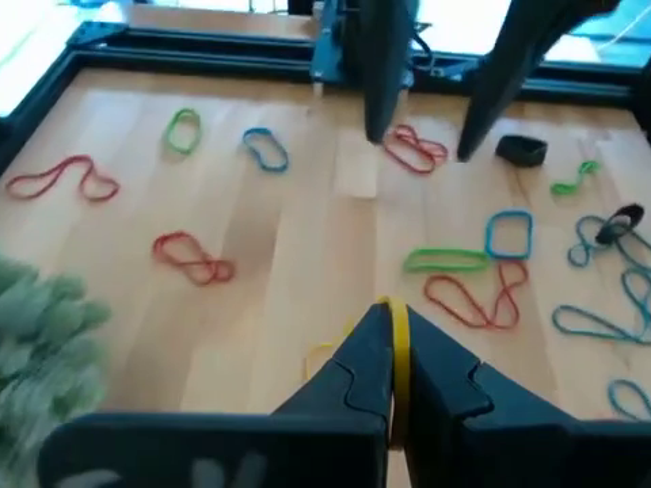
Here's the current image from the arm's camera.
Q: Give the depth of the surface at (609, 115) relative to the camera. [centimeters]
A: 54.4 cm
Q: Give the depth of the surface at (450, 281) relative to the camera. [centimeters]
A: 38.8 cm
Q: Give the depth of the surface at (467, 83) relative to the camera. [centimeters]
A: 54.7 cm
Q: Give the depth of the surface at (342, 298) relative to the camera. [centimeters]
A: 37.5 cm
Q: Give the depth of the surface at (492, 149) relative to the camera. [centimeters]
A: 49.8 cm
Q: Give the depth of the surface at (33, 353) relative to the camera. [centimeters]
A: 23.0 cm
